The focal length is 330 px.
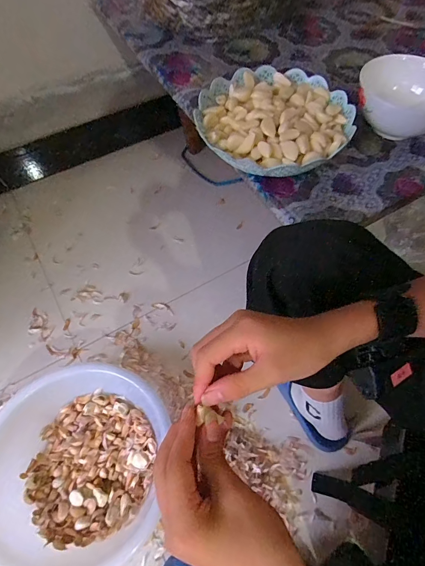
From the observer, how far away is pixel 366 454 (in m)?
0.61

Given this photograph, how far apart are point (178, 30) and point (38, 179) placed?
60.5 centimetres

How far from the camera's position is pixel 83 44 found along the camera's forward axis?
88.6 cm

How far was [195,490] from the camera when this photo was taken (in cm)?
19.9

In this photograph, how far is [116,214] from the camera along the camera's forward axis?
939 millimetres

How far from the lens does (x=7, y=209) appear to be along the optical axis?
0.96m

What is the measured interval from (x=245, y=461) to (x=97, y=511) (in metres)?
0.27

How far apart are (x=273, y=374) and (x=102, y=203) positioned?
0.86 m

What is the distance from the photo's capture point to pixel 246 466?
59.2 cm

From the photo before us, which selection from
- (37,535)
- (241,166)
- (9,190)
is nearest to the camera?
(241,166)

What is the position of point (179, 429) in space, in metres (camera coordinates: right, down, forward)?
(-0.022, 0.102, 0.225)

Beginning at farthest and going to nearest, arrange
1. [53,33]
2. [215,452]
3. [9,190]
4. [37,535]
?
[9,190] → [53,33] → [37,535] → [215,452]

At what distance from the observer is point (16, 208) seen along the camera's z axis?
3.163 feet

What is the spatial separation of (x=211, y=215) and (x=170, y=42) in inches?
15.13

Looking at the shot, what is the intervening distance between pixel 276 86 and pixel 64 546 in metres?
0.81

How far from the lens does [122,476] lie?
0.61 m

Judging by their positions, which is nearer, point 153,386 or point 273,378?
point 273,378

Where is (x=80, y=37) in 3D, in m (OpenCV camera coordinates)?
(-0.320, -0.603, 0.873)

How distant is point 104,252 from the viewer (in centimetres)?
87.6

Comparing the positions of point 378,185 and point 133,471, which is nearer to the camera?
point 378,185

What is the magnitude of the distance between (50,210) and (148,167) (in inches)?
11.77

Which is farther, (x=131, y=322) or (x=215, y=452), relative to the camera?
(x=131, y=322)

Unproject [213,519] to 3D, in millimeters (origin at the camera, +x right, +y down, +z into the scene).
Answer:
(1, 140, 187)
